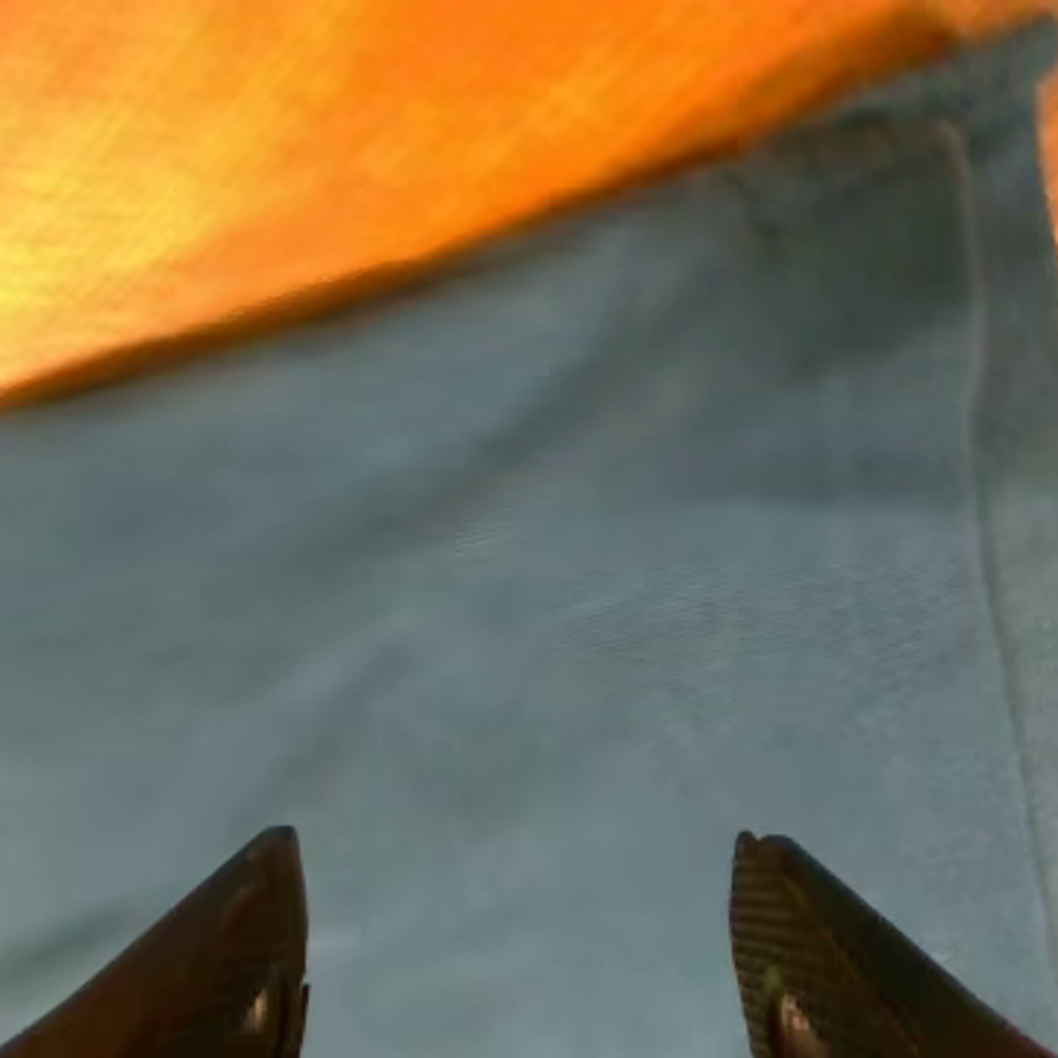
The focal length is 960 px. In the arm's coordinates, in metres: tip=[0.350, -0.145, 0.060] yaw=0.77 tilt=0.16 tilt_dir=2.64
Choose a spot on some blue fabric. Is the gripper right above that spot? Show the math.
Blue fabric: pixel (527, 583)
Spot straight below the gripper: (562, 611)
Gap right in the picture: about -0.006 m
Gap up in the picture: about 0.004 m
Picture right, in the arm's axes = (cos(yaw), sin(yaw)) = (cos(0.77), sin(0.77)) = (0.718, 0.696)
Picture up, in the arm's axes = (-sin(yaw), cos(yaw)) = (-0.696, 0.718)
Move = gap right * picture right + gap up * picture up = -0.006 * (0.718, 0.696) + 0.004 * (-0.696, 0.718) = (-0.007, -0.001) m
New position = tip + move = (0.350, -0.145) + (-0.007, -0.001) = (0.343, -0.146) m
Distance to move = sqrt((-0.007)^2 + (-0.001)^2) = 0.007 m
Lined up (within 0.02 m)? 0.007 < 0.02, so yes
